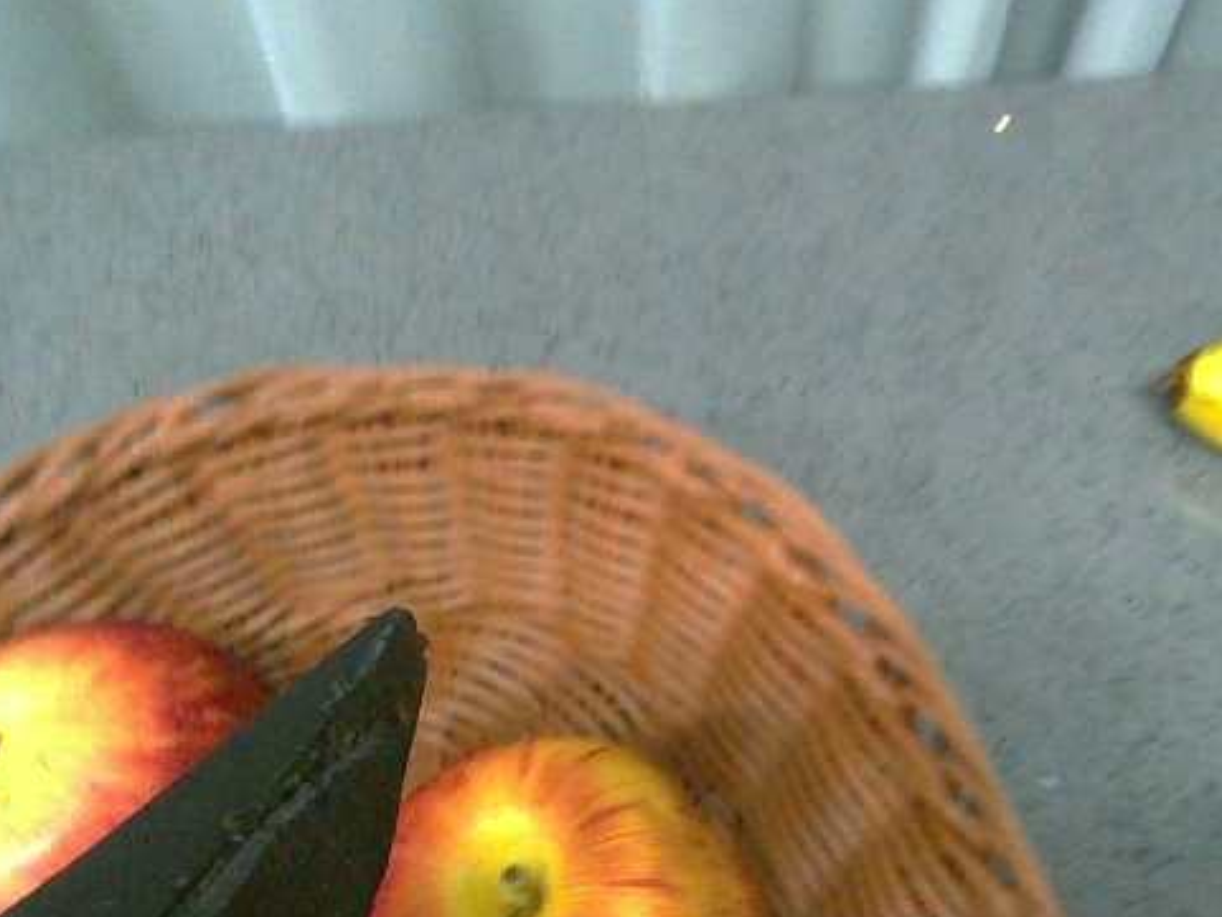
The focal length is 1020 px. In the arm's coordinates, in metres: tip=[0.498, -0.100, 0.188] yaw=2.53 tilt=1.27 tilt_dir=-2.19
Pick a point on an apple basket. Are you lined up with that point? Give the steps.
Apple basket: at (616, 580)
Where the gripper would land if it went straight down: (758, 903)
Offset right in the picture ≈ -0.031 m
Offset up in the picture ≈ 0.079 m
Picture right, in the arm's axes = (cos(yaw), sin(yaw)) = (cos(2.53), sin(2.53)) = (-0.819, 0.574)
Picture up, in the arm's axes = (-sin(yaw), cos(yaw)) = (-0.574, -0.819)
Move = offset right × picture right + offset up × picture up = -0.031 × (-0.819, 0.574) + 0.079 × (-0.574, -0.819) = (-0.020, -0.082) m
Target = tip + move = (0.498, -0.100) + (-0.020, -0.082) = (0.478, -0.182) m
Distance to move = √((-0.020)² + (-0.082)²) = 0.084 m
Lined up (within 0.02 m)? 0.084 ≥ 0.02, so no
